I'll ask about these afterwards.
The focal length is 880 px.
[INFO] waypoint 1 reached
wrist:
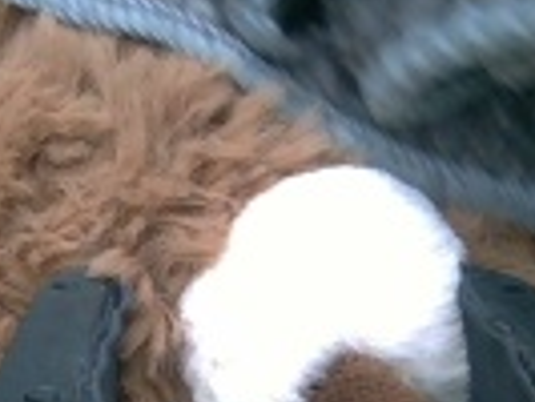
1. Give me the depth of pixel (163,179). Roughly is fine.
Roughly 10 cm
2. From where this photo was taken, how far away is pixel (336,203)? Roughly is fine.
Roughly 10 cm
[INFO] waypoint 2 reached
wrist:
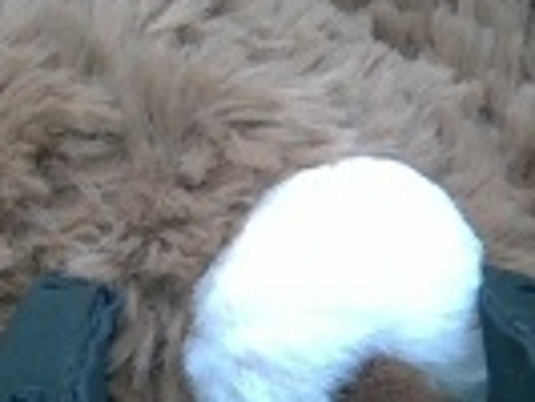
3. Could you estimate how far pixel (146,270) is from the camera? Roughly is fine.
Roughly 9 cm
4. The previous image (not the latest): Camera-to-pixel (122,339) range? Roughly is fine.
Roughly 9 cm
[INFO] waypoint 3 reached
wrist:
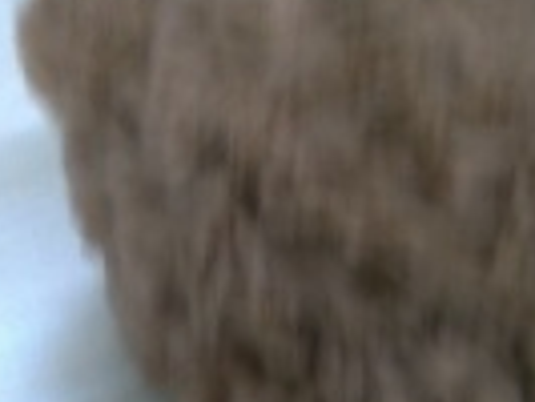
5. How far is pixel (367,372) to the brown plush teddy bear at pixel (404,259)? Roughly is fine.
Roughly 2 cm
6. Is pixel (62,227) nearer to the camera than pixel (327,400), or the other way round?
Pixel (327,400)
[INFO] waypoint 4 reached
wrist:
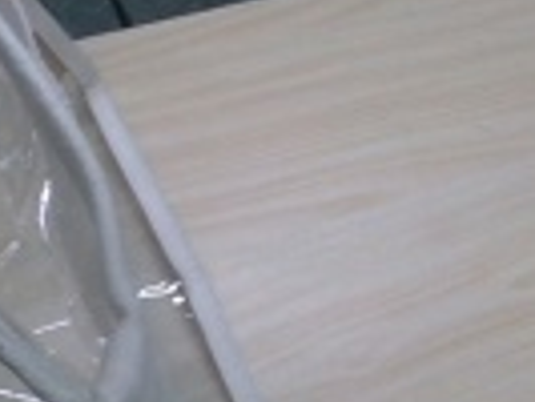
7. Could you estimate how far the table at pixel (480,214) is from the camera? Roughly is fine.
Roughly 38 cm
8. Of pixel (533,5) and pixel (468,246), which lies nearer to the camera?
Pixel (468,246)
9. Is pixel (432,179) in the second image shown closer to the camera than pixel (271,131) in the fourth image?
Yes
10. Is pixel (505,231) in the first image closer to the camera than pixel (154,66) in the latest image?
Yes
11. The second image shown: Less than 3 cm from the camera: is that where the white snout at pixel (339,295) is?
No
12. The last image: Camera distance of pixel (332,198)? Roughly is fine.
Roughly 37 cm
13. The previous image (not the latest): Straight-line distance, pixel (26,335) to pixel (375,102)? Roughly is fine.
Roughly 10 cm
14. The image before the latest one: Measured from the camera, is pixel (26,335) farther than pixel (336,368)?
Yes
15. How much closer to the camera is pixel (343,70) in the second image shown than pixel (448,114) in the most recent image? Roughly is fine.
30 cm
